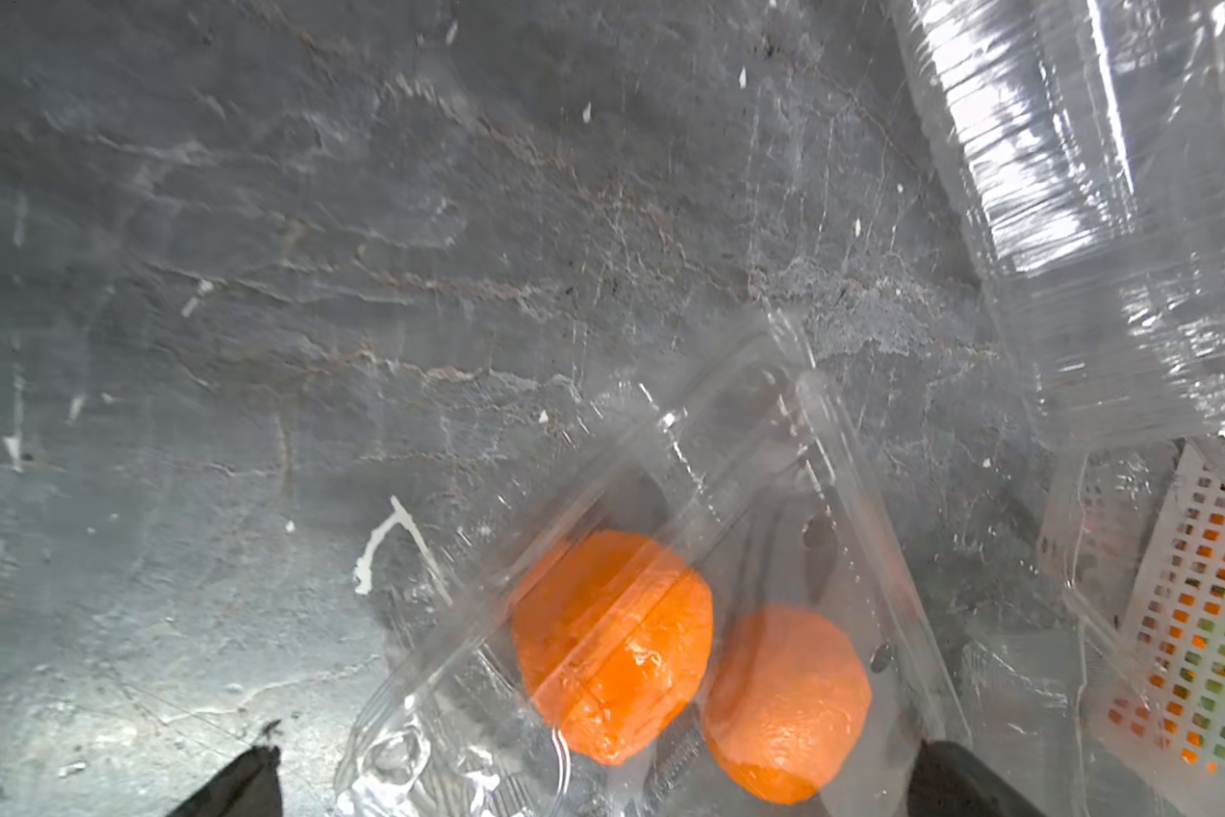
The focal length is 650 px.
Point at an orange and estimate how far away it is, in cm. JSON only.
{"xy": [615, 614], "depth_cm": 17.6}
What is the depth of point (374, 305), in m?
0.157
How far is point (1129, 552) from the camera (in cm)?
43.8
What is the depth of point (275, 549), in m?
0.156
